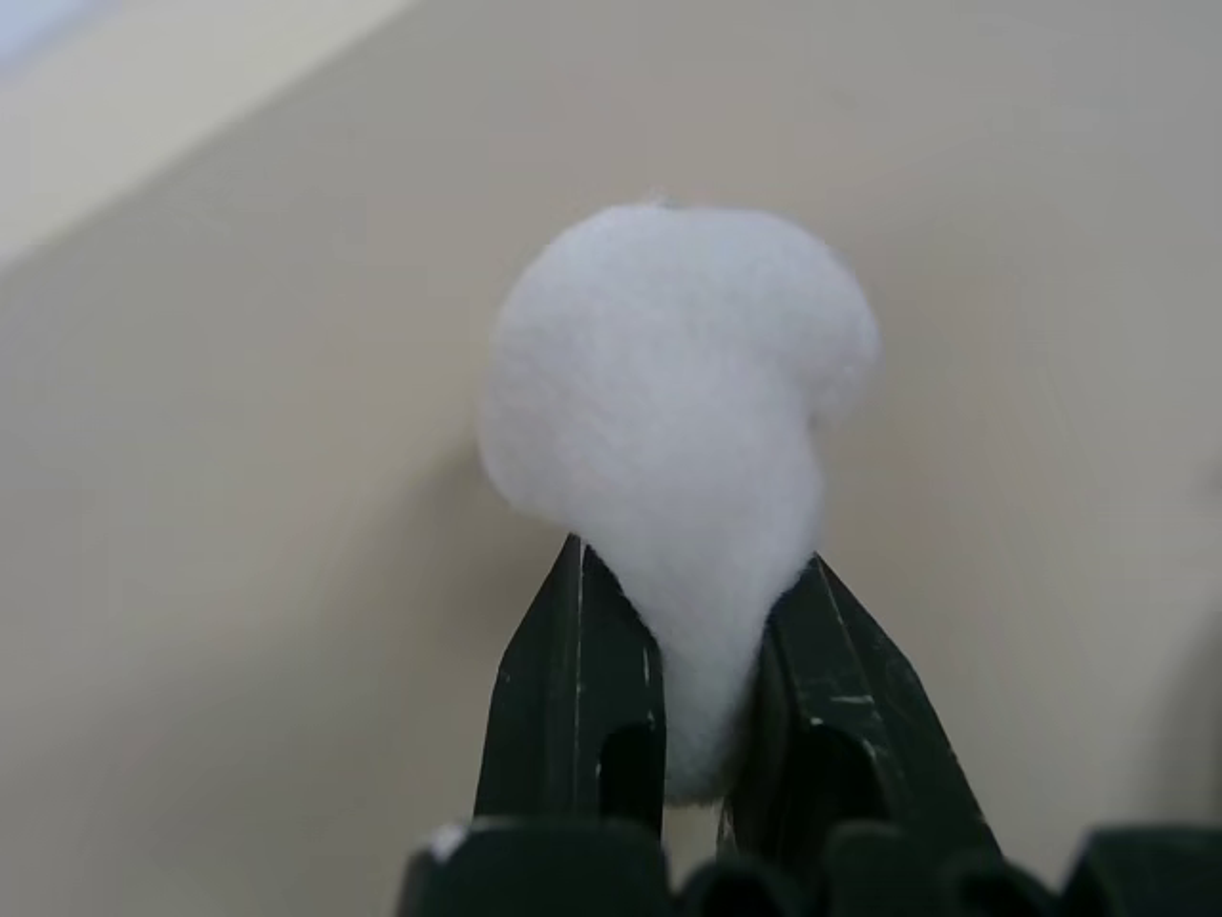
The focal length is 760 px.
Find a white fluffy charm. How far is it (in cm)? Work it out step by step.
Location: (676, 344)
Edges: (480, 430), (816, 540)
Span in the image = √((816 − 480)² + (540 − 430)²) = 354 px
Physical span ≈ 3.5 cm
Depth = focal length × physical span ÷ span in the image = 760 × 3.5 ÷ 354 = 7.5 cm
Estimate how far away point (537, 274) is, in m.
0.076
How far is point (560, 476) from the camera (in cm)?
7.1
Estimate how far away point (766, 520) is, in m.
0.067
